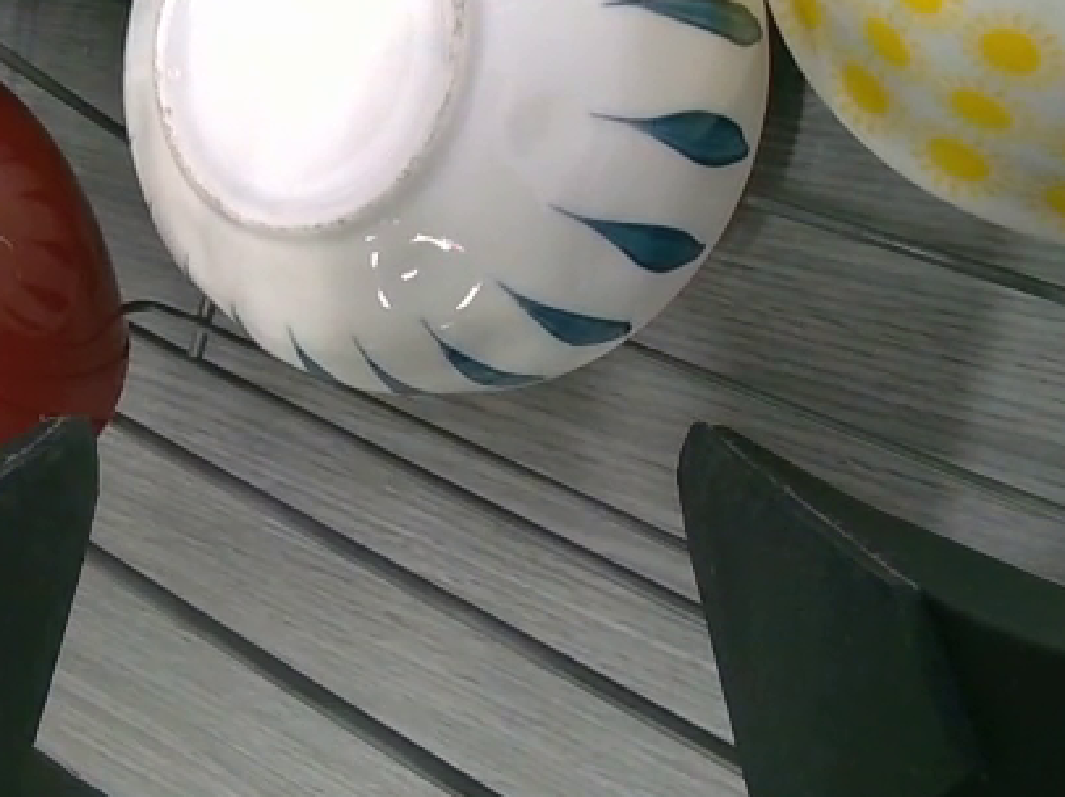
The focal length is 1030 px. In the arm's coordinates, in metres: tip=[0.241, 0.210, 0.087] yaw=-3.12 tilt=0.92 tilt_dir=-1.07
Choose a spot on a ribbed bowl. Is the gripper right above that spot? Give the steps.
Ribbed bowl: at (449, 66)
Where the gripper would land: (572, 387)
Gap right in the picture ≈ 0.011 m (as if seen from straight overhead; perspective puts the point's pixel left of the landing spot)
Gap up in the picture ≈ 0.054 m
Picture right, in the arm's axes = (cos(yaw), sin(yaw)) = (cos(-3.12), sin(-3.12)) = (-1.000, -0.022)
Picture up, in the arm's axes = (-sin(yaw), cos(yaw)) = (0.022, -1.000)
Move = gap right · picture right + gap up · picture up = 0.011 · (-1.000, -0.022) + 0.054 · (0.022, -1.000) = (-0.010, -0.054) m
Target = tip + move = (0.241, 0.210) + (-0.010, -0.054) = (0.231, 0.156) m
Distance to move = √((-0.010)² + (-0.054)²) = 0.055 m
Lined up (within 0.02 m)? 0.055 ≥ 0.02, so no
